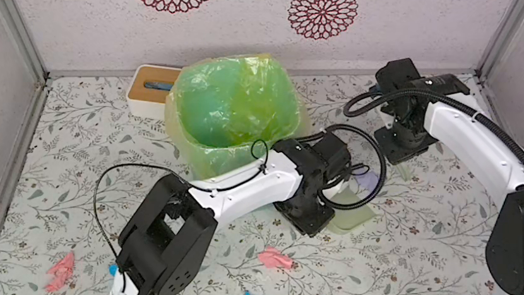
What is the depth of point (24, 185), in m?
1.02
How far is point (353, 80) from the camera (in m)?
1.23
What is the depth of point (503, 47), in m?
1.19
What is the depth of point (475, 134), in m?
0.58
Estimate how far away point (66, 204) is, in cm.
99.7
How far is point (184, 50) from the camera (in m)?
1.22
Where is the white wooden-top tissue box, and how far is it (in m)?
(148, 87), 1.140 m
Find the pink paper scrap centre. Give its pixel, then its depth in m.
(271, 257), 0.906 m
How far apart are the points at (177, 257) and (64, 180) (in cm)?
58.7
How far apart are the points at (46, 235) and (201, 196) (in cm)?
53.5
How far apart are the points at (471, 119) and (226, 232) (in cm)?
53.1
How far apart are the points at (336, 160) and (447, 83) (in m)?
0.21
